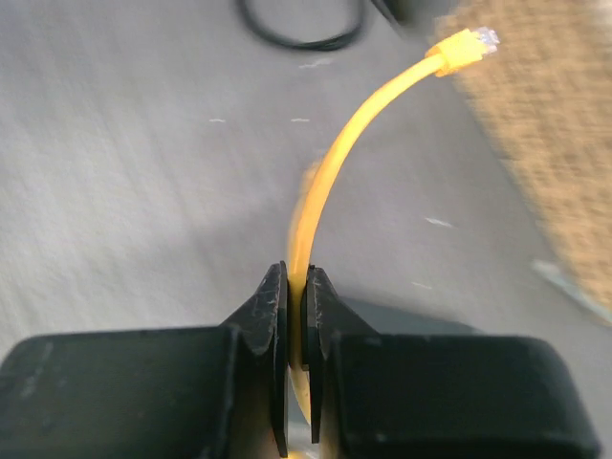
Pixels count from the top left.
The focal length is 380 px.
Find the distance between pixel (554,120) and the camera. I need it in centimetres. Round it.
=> 32 cm.
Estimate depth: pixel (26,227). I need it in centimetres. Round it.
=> 27 cm.
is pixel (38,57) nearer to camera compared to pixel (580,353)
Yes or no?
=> Yes.
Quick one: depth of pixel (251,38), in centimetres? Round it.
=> 34 cm.
